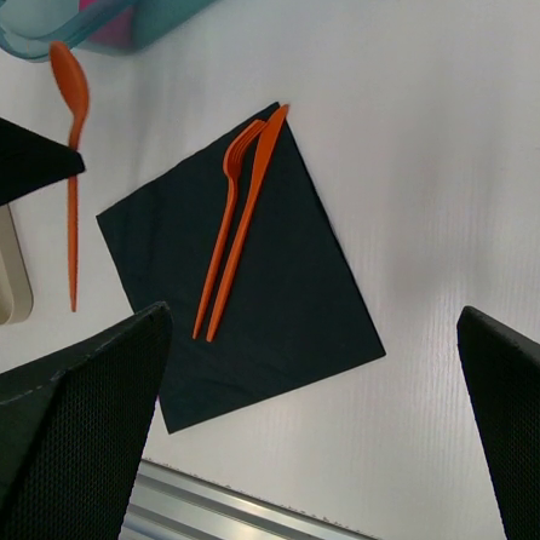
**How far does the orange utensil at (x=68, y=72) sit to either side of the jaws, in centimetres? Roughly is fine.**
14 cm left

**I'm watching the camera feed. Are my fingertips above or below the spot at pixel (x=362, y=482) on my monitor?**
above

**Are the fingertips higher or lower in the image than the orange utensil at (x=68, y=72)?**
lower

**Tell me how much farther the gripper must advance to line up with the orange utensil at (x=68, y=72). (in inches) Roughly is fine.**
approx. 7 in

